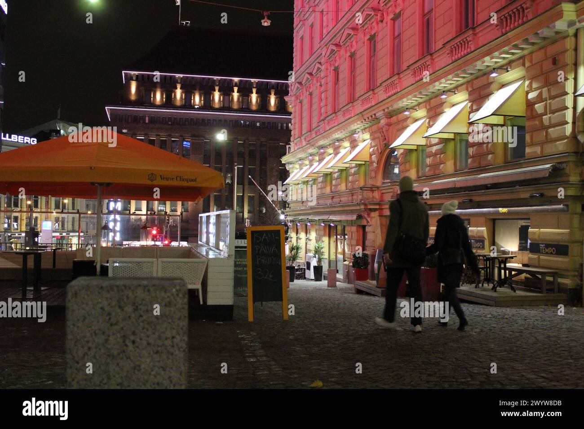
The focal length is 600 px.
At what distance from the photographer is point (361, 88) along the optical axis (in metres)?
29.0

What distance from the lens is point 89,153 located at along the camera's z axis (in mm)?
9688

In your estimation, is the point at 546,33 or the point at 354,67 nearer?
the point at 546,33

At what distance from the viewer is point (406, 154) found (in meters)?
23.0

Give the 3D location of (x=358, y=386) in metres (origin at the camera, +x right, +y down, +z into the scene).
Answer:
(0.61, 1.58, 5.47)

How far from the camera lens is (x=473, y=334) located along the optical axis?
27.4 ft

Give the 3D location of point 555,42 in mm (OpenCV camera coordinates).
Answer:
(6232, -4082, 14117)

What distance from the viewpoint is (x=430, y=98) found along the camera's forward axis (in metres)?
21.2

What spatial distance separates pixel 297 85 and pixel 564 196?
1283 inches

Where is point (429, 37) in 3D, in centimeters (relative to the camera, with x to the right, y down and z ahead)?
(504, -647, 2181)

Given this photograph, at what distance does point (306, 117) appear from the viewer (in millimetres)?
41500

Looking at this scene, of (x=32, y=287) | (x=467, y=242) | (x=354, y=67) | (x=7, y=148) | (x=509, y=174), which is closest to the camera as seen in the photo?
(x=467, y=242)

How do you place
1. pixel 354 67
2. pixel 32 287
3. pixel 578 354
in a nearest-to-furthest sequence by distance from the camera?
pixel 578 354 < pixel 32 287 < pixel 354 67

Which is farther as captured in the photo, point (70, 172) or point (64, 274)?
point (64, 274)

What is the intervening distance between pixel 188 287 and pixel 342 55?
2518 centimetres

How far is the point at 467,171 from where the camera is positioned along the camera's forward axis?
59.2 feet

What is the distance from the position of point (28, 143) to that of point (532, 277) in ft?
140

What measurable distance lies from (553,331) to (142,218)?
64900 millimetres

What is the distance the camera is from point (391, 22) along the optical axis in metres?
25.4

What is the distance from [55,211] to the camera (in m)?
23.5

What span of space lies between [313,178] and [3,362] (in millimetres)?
33891

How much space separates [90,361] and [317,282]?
23.8 m

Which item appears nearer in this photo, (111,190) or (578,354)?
(578,354)
